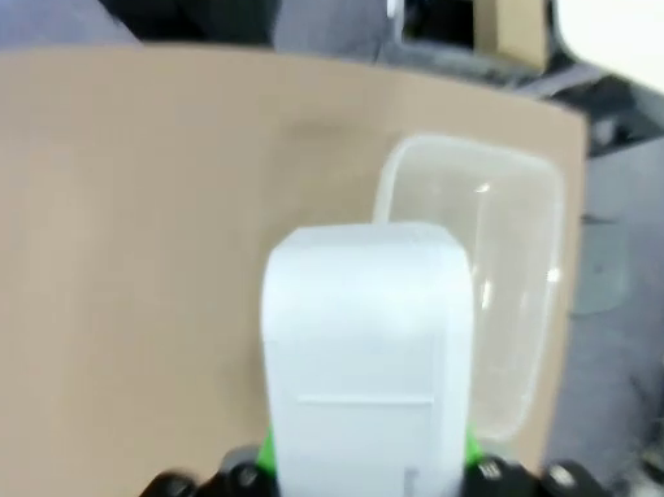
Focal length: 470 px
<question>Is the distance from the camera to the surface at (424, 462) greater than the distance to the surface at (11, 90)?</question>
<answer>No.</answer>
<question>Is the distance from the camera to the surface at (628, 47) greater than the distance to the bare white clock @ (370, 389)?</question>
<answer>Yes.</answer>
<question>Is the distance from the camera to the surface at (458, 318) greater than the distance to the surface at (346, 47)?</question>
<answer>No.</answer>
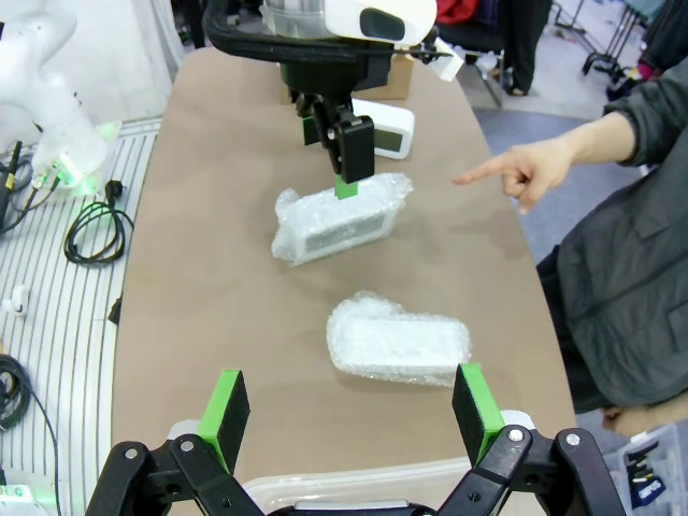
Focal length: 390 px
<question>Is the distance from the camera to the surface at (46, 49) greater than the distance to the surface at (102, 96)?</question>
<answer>No.</answer>
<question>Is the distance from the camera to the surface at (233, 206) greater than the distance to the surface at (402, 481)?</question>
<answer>Yes.</answer>
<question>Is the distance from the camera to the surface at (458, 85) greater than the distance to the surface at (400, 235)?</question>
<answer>Yes.</answer>
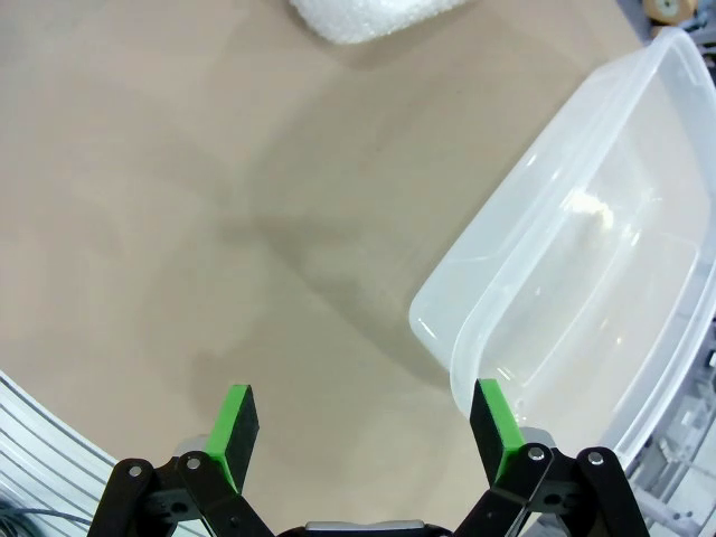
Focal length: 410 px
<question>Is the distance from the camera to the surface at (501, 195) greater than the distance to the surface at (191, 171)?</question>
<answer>Yes.</answer>
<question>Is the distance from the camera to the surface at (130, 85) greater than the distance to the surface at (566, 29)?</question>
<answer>No.</answer>
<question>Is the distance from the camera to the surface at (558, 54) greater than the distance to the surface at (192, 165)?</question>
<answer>Yes.</answer>
